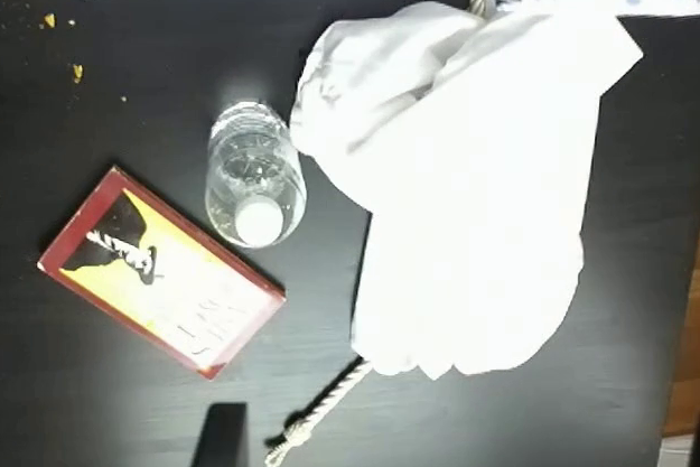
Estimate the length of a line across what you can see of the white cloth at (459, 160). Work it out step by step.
Real size ~ 29.1 cm
Edges: (445, 370), (470, 15)
Size in pixels = sqrt((470 - 445)**2 + (370 - 15)**2) = 356 px
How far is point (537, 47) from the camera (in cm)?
59.7
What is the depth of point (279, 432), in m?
0.80
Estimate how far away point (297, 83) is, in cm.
63.7
